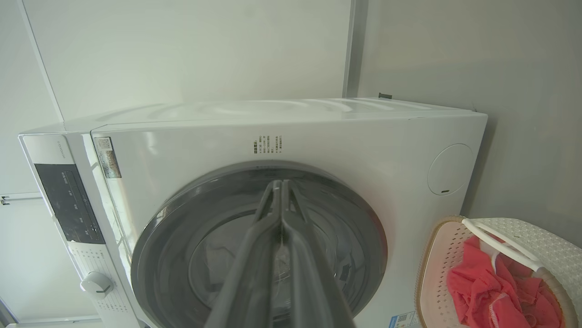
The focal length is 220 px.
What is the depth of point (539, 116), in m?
0.351
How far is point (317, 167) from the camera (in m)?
0.400
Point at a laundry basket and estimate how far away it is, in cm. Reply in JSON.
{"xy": [522, 233], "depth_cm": 34.3}
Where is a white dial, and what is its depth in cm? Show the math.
Pixel: (96, 284)
Endpoints: (86, 275), (107, 294)
Size in the image = √((107 − 86)² + (294 − 275)²) = 28 px
Actual size ≈ 5.6 cm
Distance = focal length × actual size ÷ size in the image = 220 × 5.6 ÷ 28 = 44.0 cm
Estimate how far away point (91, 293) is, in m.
0.438
